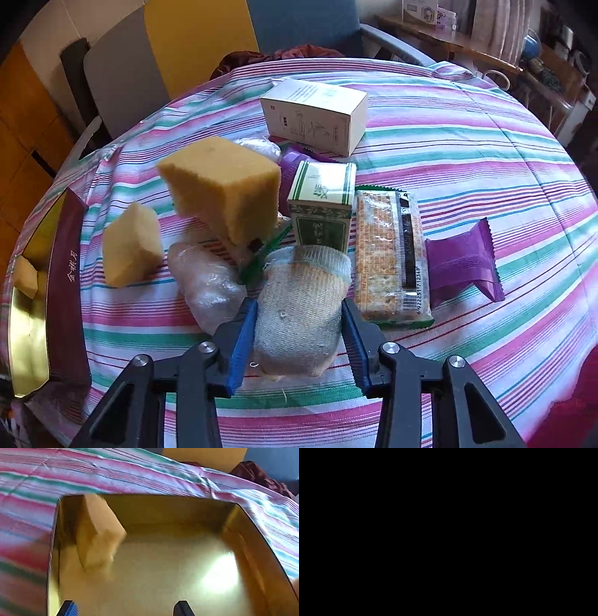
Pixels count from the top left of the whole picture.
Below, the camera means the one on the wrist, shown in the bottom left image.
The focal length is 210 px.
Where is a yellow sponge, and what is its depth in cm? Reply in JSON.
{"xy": [101, 534], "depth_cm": 20.5}
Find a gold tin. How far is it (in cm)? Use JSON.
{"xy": [279, 580], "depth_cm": 22.3}
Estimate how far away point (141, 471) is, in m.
0.405
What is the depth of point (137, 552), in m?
0.271
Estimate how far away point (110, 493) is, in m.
0.255
